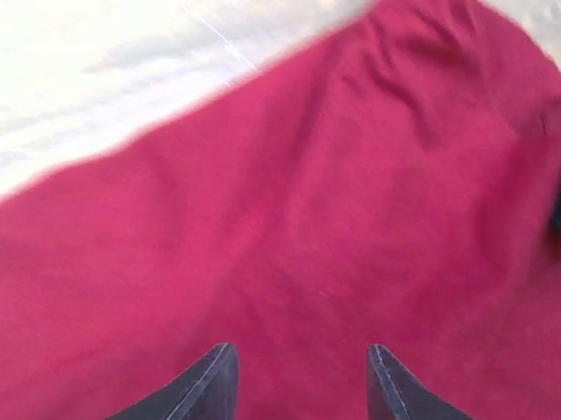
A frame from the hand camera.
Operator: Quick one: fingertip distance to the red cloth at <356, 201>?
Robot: 0.114 metres, roughly.
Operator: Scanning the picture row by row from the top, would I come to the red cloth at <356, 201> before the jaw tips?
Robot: Yes.
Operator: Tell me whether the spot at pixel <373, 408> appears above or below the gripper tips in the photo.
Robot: The spot at pixel <373, 408> appears below the gripper tips in the photo.
